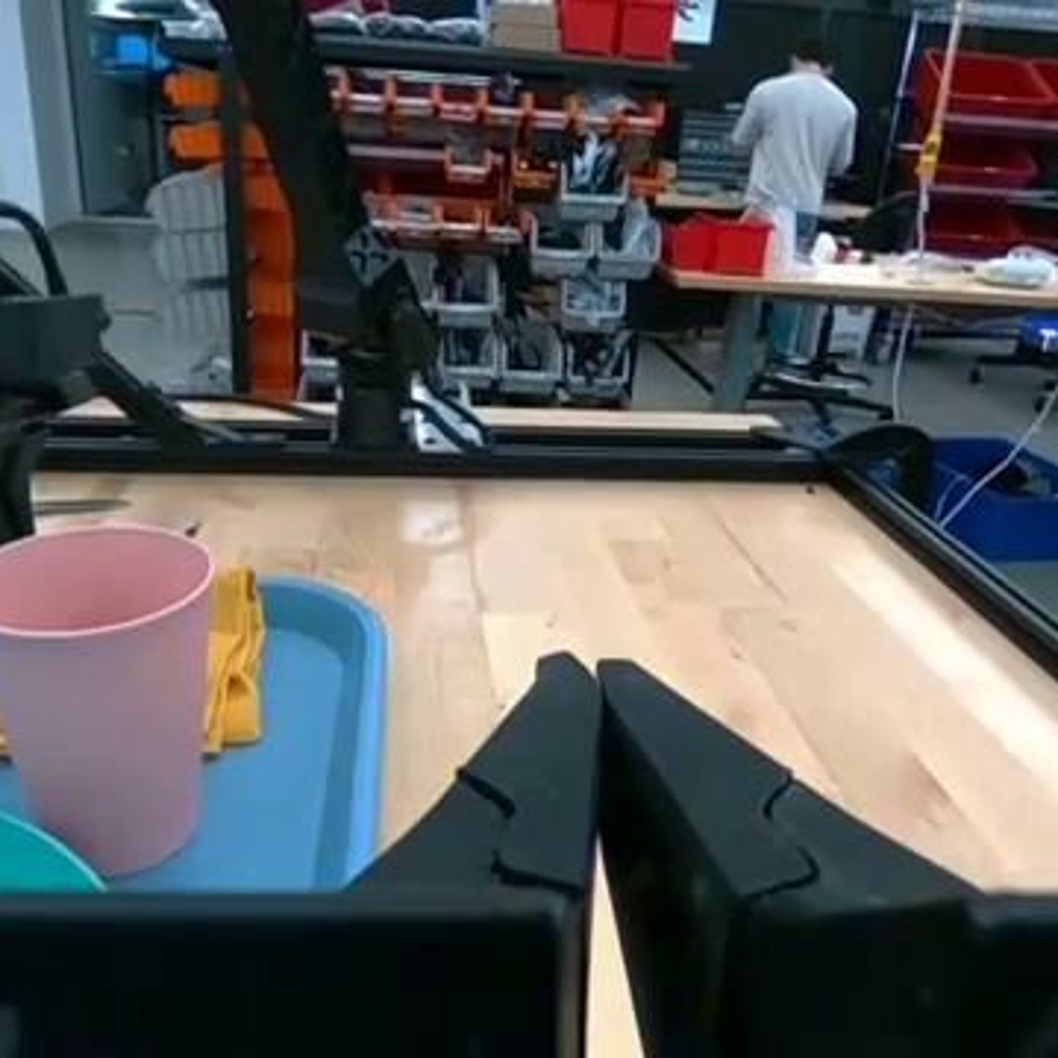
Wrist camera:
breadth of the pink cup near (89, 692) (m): 0.07
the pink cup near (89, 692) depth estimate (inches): 11
